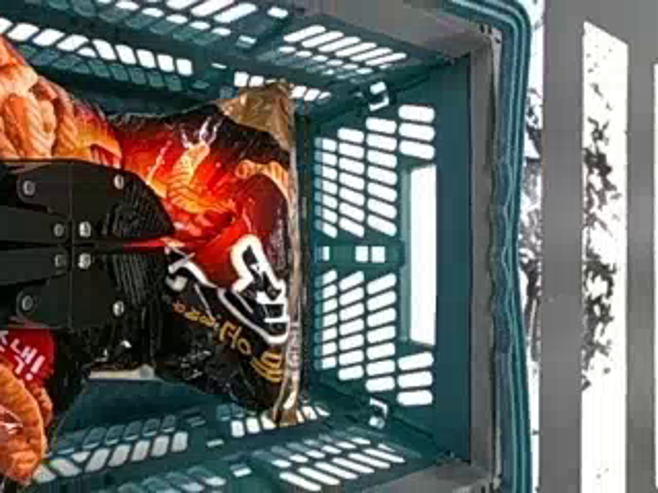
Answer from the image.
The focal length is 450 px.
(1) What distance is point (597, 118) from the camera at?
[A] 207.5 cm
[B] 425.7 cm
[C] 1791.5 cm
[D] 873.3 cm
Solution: A
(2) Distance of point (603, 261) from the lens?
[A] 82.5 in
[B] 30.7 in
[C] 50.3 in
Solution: A
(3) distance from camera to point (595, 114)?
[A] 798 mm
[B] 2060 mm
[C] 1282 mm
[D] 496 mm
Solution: B
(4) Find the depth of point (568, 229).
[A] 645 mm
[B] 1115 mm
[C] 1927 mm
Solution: C
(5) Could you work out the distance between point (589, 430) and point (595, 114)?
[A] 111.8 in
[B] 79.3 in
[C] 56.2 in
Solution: C
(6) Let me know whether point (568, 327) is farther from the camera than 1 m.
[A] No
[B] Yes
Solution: B
